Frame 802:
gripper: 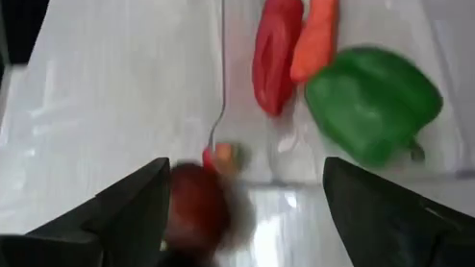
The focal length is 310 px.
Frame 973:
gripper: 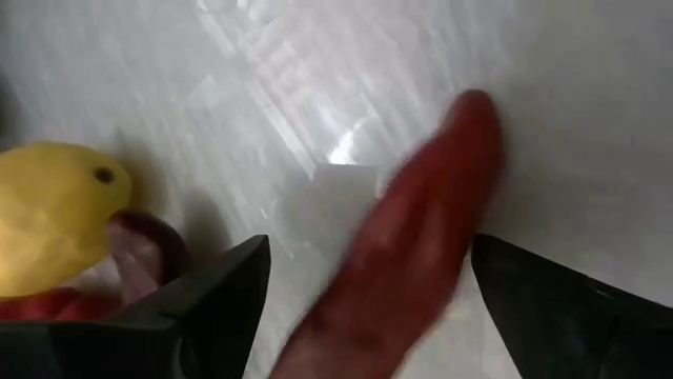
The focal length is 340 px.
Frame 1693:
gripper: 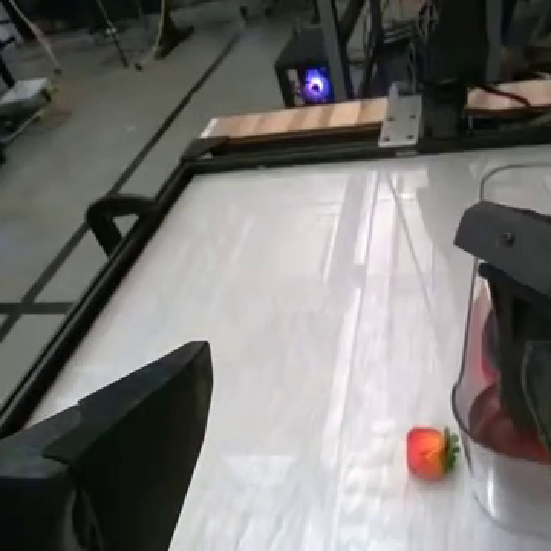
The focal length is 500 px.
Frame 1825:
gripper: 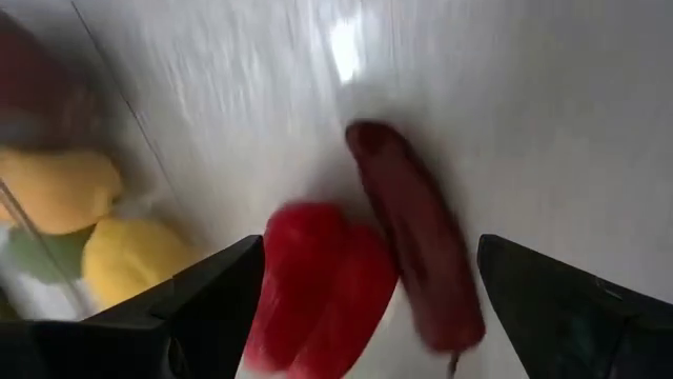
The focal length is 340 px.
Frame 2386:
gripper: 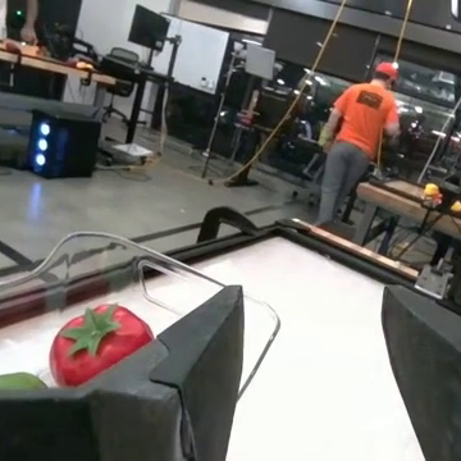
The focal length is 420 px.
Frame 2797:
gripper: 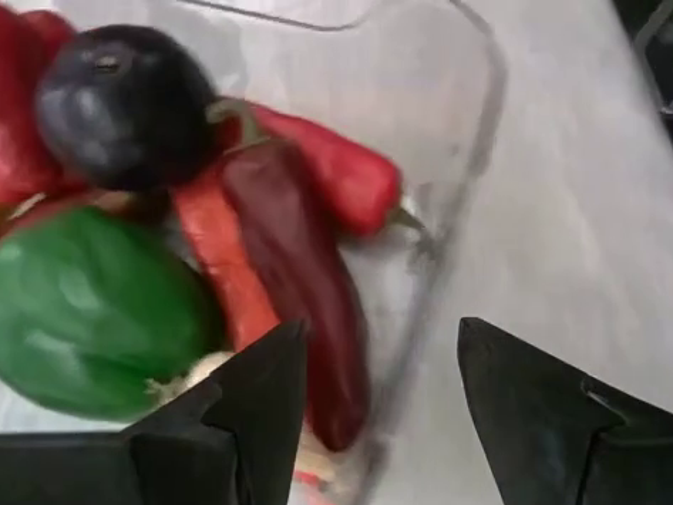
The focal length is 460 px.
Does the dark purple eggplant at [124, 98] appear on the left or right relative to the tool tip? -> left
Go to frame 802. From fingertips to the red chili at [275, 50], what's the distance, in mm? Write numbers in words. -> one hundred sixty-seven millimetres
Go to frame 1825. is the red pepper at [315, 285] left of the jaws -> yep
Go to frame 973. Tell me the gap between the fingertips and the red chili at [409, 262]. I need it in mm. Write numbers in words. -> sixteen millimetres
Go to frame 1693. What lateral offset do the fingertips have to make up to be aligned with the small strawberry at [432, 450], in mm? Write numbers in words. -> right: sixty-one millimetres
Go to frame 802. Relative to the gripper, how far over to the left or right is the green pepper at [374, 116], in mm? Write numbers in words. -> right: eighty-six millimetres
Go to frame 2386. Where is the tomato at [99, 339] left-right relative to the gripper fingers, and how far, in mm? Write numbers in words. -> left: one hundred twenty-nine millimetres
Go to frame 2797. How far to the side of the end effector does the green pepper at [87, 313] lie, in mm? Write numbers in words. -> left: ninety-one millimetres
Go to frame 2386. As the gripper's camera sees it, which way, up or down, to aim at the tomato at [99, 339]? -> down
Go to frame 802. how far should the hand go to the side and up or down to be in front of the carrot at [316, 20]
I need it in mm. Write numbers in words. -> right: seventy-one millimetres, up: forty-four millimetres
